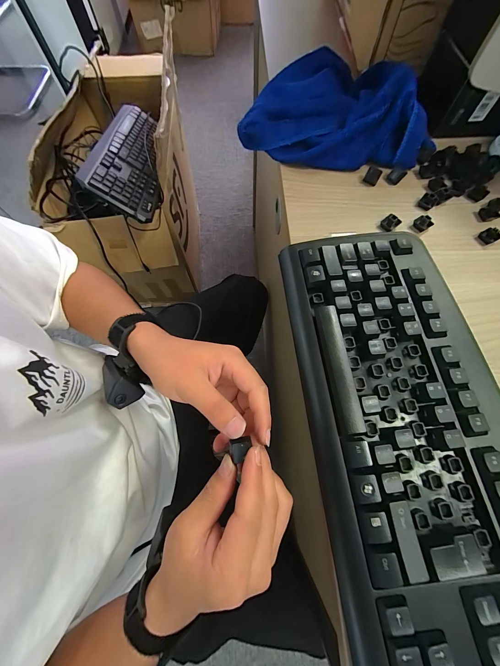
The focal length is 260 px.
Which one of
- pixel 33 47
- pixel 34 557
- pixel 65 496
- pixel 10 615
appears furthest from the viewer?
pixel 33 47

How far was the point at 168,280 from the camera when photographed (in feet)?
2.957

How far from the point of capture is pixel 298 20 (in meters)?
0.631

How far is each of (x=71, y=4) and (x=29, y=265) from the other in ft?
5.425

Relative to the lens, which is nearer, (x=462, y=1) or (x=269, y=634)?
(x=462, y=1)

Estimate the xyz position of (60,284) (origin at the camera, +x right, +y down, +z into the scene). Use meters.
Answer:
(-0.232, -0.060, 0.320)

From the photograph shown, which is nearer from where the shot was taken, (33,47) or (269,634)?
(269,634)

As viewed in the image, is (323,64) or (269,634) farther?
(269,634)

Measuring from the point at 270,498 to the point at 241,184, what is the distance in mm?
1497

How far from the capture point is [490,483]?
0.639 ft

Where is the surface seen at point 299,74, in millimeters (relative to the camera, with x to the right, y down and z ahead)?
(69, -362, 365)

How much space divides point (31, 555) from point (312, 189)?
0.459 m

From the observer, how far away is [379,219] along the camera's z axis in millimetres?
318

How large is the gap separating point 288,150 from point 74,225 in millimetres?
544

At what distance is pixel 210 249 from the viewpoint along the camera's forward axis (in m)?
1.222

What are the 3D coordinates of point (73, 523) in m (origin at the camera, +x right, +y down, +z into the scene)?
(-0.168, 0.181, 0.248)

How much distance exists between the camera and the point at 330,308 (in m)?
0.244

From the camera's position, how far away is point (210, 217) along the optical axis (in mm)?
1298

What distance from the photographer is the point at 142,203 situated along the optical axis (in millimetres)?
576

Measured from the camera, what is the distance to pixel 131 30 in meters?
1.787

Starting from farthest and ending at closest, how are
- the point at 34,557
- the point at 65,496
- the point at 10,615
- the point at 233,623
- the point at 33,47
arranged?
the point at 33,47, the point at 233,623, the point at 65,496, the point at 34,557, the point at 10,615

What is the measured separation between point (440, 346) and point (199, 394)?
22.0 cm

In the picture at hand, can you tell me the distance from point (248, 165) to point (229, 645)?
194.9 centimetres
